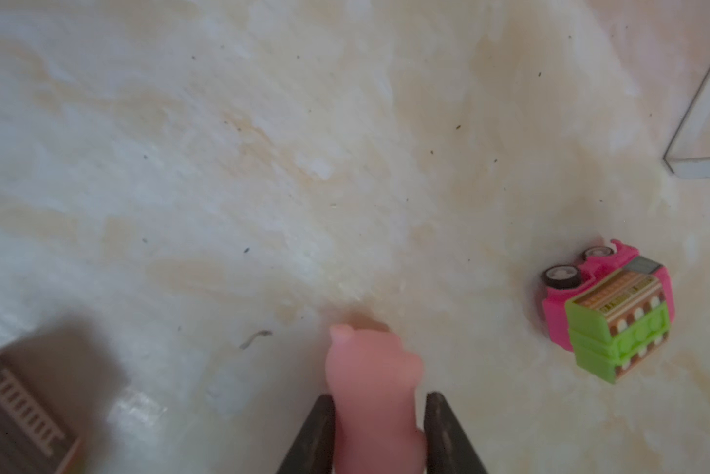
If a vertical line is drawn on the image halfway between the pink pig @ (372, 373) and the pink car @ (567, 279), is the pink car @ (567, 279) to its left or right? right
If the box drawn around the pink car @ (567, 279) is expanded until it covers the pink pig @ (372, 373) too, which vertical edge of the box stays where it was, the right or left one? right
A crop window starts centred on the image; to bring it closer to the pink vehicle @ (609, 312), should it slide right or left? right
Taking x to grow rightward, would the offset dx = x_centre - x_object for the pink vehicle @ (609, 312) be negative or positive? negative
